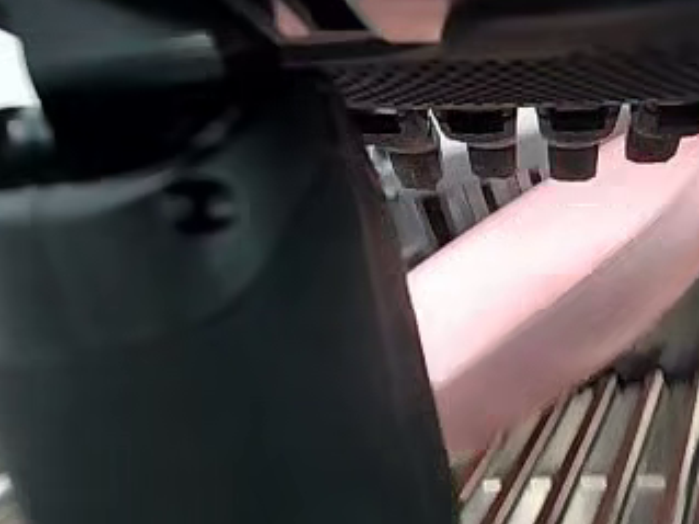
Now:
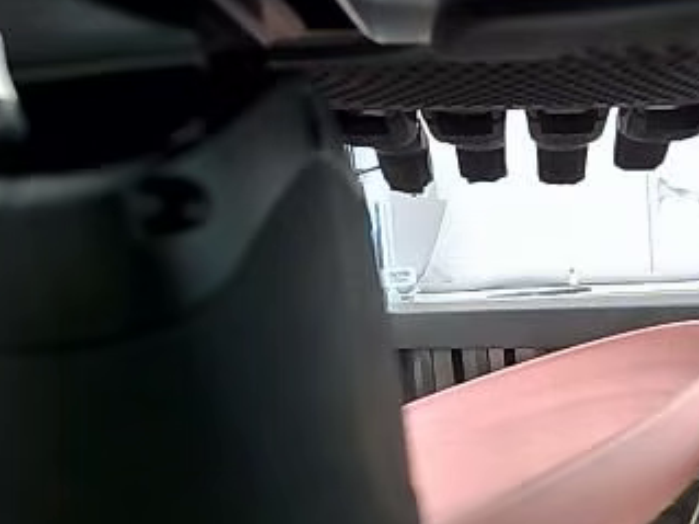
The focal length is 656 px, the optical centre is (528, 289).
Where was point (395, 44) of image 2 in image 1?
on the gripper
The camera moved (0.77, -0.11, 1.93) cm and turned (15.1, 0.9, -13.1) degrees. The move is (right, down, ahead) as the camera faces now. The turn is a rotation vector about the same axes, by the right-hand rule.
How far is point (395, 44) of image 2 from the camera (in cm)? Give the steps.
In image 1: it moves with the camera, so can't triangulate
Depth by eye ≈ 5.5 cm
